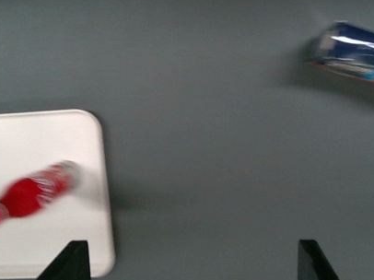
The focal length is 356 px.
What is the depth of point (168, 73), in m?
0.529
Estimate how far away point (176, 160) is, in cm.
54.2
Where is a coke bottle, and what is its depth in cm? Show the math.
Position in the image: (24, 194)
Endpoints: (16, 180), (33, 213)
Apparent size = √((33 − 16)² + (213 − 180)²) = 37 px
Physical size ≈ 4.7 cm
Depth = focal length × physical size ÷ apparent size = 356 × 4.7 ÷ 37 = 45.2 cm
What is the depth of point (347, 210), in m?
0.533
